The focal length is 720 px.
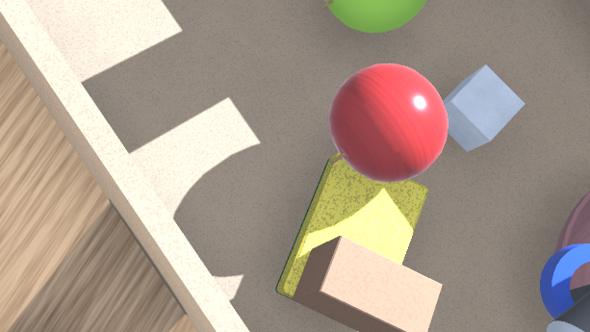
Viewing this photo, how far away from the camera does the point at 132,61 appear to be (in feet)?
1.665

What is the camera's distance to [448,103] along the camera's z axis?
0.511 metres

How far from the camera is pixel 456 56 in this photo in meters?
0.557

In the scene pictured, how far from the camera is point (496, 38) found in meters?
0.567

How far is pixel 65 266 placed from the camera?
1.560 feet

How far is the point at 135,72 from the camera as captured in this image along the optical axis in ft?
1.661

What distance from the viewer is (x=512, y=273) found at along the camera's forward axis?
0.534 meters

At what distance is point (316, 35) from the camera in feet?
1.766
